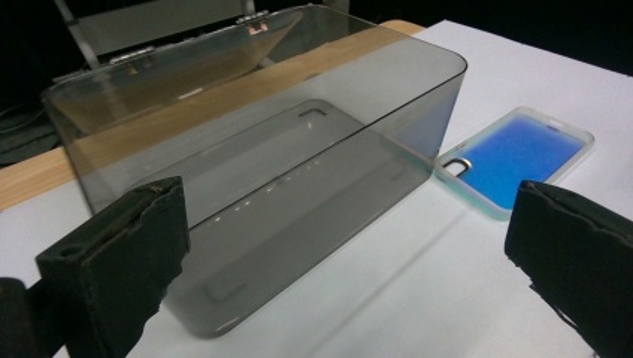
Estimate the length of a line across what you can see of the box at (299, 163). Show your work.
Actual size ~ 19.4 cm
Endpoints: (203, 36), (353, 234)
Apparent size = sqrt((353 - 203)**2 + (234 - 36)**2) = 248 px
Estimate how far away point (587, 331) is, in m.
0.067
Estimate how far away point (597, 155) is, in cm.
28.9
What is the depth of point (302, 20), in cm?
30.3
